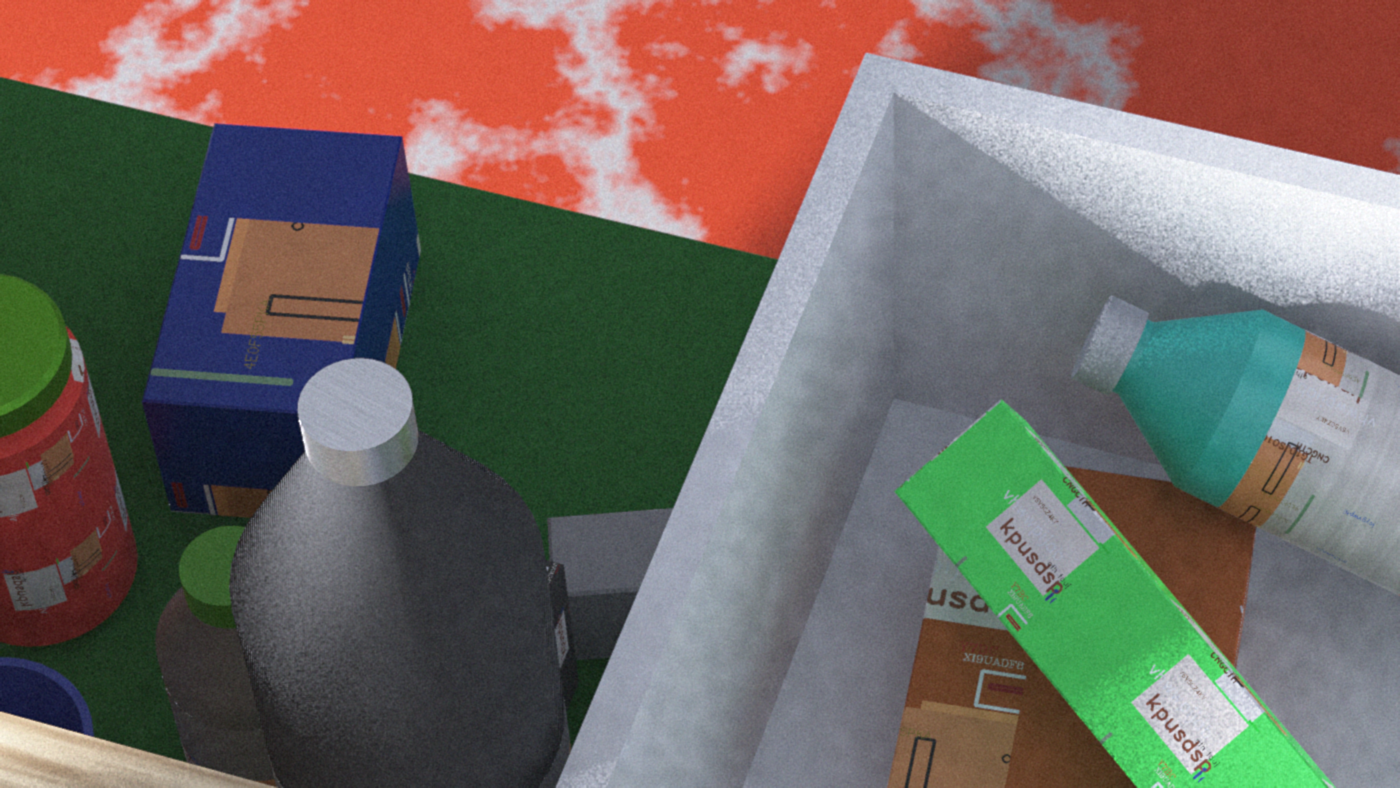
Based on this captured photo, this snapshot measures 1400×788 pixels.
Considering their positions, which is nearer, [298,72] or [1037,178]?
[1037,178]

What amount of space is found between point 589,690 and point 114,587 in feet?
0.55

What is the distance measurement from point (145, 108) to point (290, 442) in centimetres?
108.9

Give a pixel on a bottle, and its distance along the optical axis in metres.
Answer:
(1263, 426), 1.212 metres

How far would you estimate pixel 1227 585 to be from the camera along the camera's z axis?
1.25 m

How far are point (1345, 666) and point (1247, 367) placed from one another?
0.464ft

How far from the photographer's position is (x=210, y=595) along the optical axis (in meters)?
1.19

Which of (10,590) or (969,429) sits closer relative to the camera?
(969,429)

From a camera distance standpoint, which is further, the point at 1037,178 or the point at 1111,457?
the point at 1111,457

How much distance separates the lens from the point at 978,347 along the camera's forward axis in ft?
4.38

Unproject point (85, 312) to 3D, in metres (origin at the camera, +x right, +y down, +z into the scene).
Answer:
(-0.228, -0.030, 1.419)

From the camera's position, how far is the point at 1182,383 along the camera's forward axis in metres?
1.22

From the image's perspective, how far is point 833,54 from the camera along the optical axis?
2.37m

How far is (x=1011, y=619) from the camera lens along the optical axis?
118.4 centimetres

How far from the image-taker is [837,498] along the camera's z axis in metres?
1.32

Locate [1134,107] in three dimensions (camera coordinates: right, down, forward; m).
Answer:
(0.265, -0.175, 2.338)

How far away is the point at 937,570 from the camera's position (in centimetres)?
125.5

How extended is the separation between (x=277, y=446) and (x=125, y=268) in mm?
144
